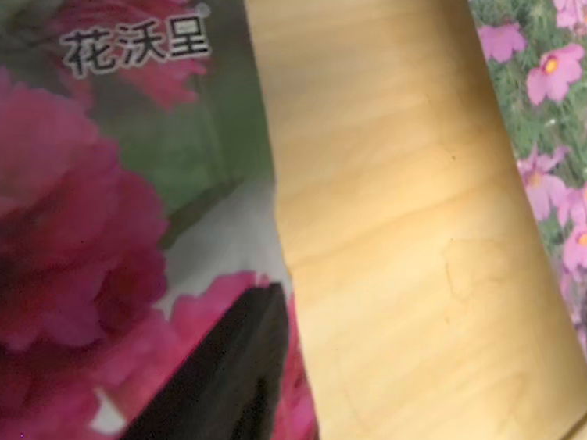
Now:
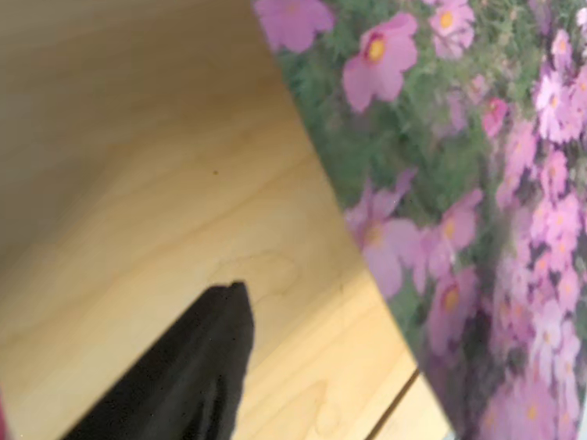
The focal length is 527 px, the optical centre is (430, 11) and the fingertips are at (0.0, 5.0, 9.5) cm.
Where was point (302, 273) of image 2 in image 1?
[514, 268]
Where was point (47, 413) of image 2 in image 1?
[323, 327]
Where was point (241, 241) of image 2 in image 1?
[468, 225]
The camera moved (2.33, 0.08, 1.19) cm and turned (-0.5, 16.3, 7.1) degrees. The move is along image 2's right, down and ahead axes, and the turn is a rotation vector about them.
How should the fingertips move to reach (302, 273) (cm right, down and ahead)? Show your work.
Same point in image 1: (514, 268)
Lens distortion: small
Corrected for the turn = (514, 268) rotated by (0.5, -16.3, -7.1) degrees = (394, 256)
Parallax in x = 394 - 302 = 92 px
Pixels from centre = 394 - 430 = -36 px
Depth = (focal length * move right - pixels from centre * move ahead) / parallax = (527 * 2.33 - (-36) * 1.19) / 92 = (1227.91 - (-42.84)) / 92 = 1270.75 / 92 = 13.8 cm
Right of the camera ≈ -3.3 cm
Down from the camera ≈ 6.4 cm
Offset = (right, down, depth) - fingertips = (-3.3, 6.4, 13.8) - (0.0, 5.0, 9.5) = (-3.3, 1.4, 4.3) cm
If I closed now, would that point be between the fingertips? no
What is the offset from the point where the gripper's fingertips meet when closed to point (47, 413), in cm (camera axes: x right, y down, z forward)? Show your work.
Same point in image 1: (323, 327)
Lens distortion: small
Corrected for the turn = (323, 327) rotated by (0.5, -16.3, -7.1) degrees = (200, 372)
Parallax in x = 200 - 47 = 153 px
Pixels from centre = 200 - 430 = -230 px
Depth = (focal length * move right - pixels from centre * move ahead) / parallax = (527 * 2.33 - (-230) * 1.19) / 153 = (1227.91 - (-273.7)) / 153 = 1501.61 / 153 = 9.8 cm
Right of the camera ≈ -7.1 cm
Down from the camera ≈ 7.0 cm
Offset = (right, down, depth) - fingertips = (-7.1, 7.0, 9.8) - (0.0, 5.0, 9.5) = (-7.1, 2.0, 0.3) cm
If I closed now, would that point be between the fingertips? no
